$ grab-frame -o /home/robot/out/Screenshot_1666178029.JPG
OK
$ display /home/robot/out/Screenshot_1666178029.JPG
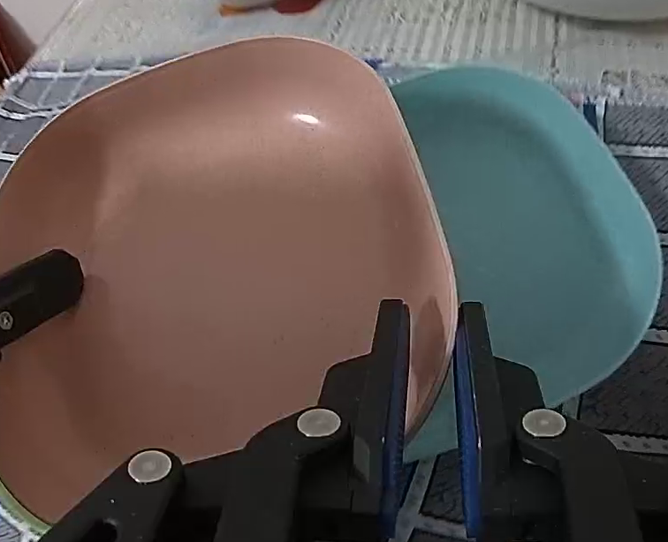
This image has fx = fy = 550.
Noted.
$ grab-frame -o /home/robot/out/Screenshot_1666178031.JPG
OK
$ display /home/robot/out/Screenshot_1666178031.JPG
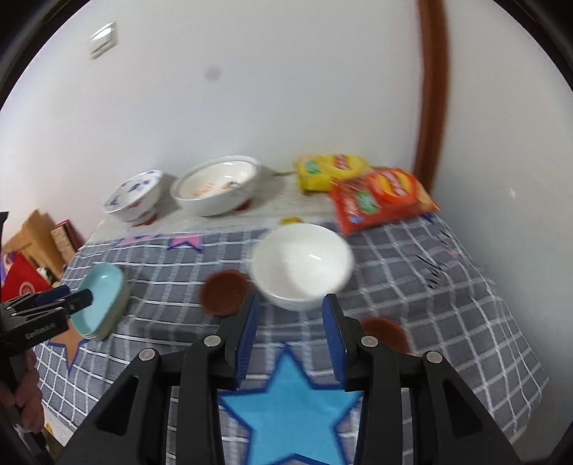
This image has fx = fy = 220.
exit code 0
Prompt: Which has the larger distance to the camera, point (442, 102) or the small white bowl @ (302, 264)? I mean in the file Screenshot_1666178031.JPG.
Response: Point (442, 102)

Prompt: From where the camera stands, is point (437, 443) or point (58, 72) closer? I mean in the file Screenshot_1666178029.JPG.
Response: Point (437, 443)

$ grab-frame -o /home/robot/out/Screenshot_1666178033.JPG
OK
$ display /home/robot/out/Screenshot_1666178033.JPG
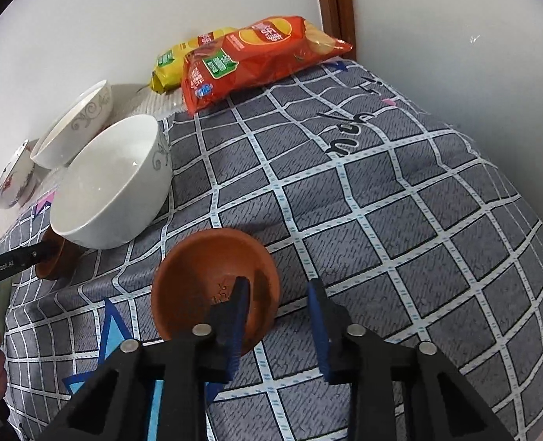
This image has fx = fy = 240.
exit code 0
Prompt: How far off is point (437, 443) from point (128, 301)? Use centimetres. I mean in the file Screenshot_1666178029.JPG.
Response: ~10.5 cm

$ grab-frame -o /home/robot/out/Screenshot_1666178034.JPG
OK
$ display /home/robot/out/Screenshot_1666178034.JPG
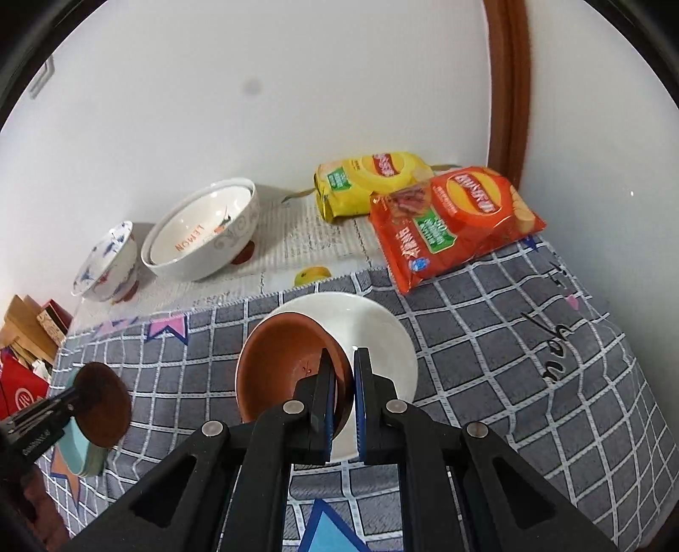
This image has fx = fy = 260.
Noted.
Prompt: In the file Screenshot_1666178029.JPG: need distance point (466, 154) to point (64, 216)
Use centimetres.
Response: ~15.7 cm

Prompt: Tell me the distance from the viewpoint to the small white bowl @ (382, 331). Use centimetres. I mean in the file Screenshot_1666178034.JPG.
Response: ~18.1 cm

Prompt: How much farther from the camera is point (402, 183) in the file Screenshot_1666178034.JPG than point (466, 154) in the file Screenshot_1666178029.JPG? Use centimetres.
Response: 10.9 cm

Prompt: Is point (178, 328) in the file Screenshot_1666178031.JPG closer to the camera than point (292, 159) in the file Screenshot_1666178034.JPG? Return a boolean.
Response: True

